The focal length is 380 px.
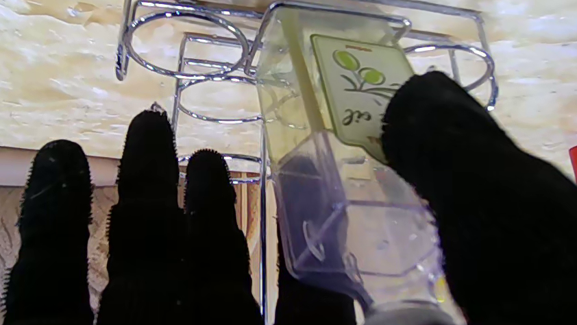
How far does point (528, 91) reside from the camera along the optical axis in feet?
0.879

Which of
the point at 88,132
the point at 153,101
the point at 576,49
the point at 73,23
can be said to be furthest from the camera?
the point at 88,132

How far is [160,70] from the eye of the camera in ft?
0.709

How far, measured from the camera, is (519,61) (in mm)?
231

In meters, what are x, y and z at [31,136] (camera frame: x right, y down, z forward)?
(-0.275, -0.027, 0.368)

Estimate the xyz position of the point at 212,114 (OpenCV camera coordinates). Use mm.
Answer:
(-66, -41, 313)

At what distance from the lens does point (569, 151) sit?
1.244 ft

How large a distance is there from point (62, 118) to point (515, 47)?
35.1 cm

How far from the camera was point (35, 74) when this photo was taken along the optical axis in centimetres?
24.1

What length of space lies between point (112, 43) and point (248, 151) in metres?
0.221

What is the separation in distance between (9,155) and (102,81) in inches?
9.38

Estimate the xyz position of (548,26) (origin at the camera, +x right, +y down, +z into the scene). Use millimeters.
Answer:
(129, -69, 199)

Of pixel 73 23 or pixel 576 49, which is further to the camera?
pixel 576 49

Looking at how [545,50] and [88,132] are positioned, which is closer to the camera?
[545,50]

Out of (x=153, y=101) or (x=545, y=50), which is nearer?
(x=545, y=50)

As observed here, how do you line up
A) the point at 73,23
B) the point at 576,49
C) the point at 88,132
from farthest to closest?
the point at 88,132, the point at 576,49, the point at 73,23

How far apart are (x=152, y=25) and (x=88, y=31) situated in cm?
4.0

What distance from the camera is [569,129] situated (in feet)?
1.093

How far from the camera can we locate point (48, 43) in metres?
0.206

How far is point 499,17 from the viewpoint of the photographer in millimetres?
192

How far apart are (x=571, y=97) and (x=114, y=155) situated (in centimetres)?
43.4

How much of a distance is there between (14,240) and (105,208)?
0.093 meters

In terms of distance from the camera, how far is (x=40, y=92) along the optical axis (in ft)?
0.878
